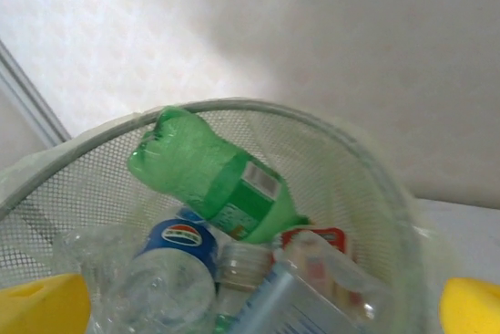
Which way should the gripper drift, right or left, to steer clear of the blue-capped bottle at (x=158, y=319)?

Right.

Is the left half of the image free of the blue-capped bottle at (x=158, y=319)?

No.

